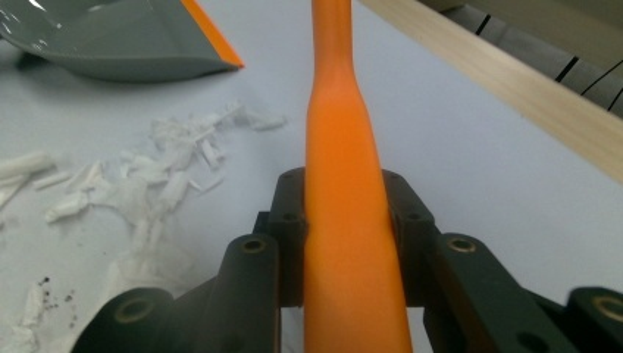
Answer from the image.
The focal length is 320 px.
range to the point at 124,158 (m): 0.195
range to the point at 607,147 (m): 0.246
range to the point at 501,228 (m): 0.173
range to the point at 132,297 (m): 0.060
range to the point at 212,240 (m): 0.163
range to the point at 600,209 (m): 0.183
